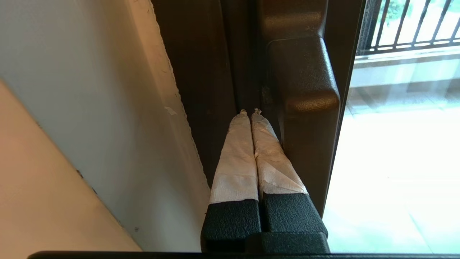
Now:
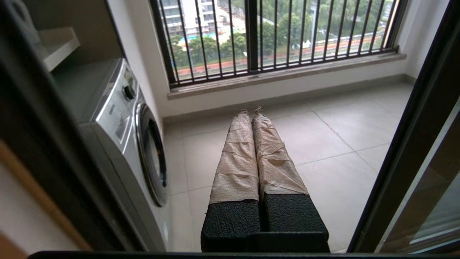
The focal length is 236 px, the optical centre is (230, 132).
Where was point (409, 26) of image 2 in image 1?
out of view
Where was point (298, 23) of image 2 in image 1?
out of view
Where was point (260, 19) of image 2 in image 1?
out of view
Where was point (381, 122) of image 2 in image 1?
out of view
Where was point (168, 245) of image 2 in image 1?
hidden
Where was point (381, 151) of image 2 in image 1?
out of view
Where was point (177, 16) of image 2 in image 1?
out of view
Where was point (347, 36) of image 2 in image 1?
out of view
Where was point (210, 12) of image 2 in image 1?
out of view
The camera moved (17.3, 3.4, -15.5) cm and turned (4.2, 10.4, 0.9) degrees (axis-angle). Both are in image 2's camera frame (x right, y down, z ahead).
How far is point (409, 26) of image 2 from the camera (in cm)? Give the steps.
In image 1: out of view, so can't triangulate
Depth by eye ≈ 217.1 cm
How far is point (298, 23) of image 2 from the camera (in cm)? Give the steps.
In image 1: out of view, so can't triangulate
Depth by eye ≈ 193.8 cm
